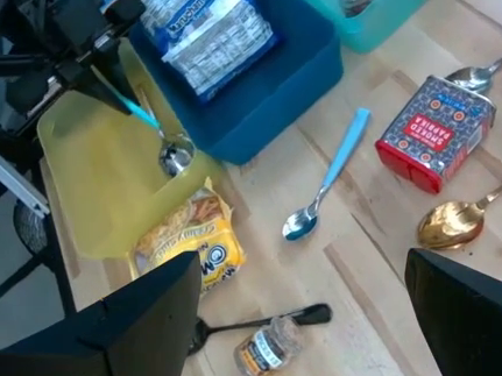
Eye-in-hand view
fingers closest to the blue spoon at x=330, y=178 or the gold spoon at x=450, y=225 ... gold spoon
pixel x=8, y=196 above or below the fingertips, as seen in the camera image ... above
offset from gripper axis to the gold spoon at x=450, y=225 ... right: 0.132 m / down: 0.069 m
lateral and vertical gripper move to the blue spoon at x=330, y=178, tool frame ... right: 0.044 m / down: 0.056 m
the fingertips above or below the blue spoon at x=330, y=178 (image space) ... below
